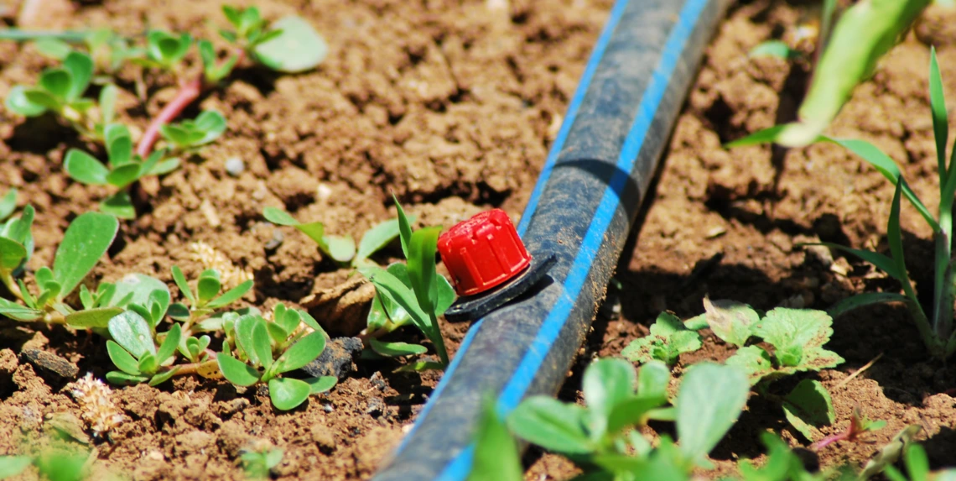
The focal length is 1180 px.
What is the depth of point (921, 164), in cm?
29.0
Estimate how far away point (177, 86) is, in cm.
30.9
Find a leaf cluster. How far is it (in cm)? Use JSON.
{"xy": [274, 355], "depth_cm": 24.2}
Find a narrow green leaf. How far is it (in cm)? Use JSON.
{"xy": [709, 405], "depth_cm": 19.9}
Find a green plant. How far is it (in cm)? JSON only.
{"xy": [755, 358], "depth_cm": 22.6}
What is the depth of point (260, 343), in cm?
23.0
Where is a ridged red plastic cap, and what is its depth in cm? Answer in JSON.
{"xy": [483, 253], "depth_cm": 22.4}
